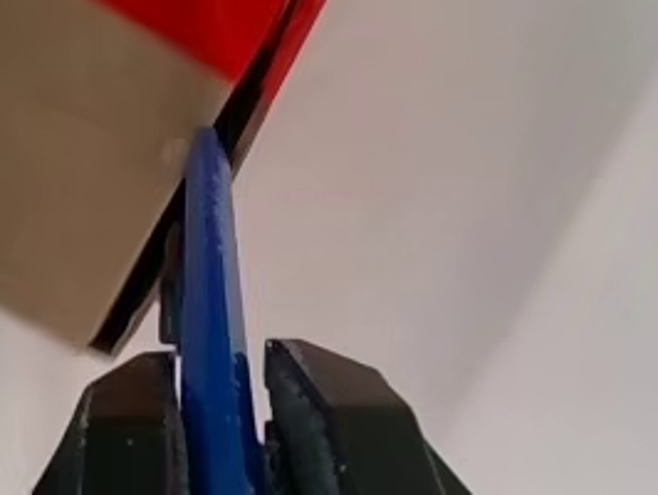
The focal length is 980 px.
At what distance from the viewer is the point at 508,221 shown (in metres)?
0.229

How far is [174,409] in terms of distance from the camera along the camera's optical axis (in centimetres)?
7.6

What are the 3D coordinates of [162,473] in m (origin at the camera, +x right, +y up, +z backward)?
(-0.012, -0.016, -0.068)

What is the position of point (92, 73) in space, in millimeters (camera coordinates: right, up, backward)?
(-29, 21, -118)

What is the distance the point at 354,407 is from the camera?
0.077 meters

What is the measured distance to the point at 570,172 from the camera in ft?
0.755

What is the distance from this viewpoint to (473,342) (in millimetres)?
228

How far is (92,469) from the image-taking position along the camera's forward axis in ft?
0.222

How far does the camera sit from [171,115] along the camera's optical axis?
0.394 ft

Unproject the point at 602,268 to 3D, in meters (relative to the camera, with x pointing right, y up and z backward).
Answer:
(0.060, -0.005, -0.231)

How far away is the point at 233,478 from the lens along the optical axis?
0.074 metres

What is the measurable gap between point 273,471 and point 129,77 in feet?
0.198

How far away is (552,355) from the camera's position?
9.05 inches
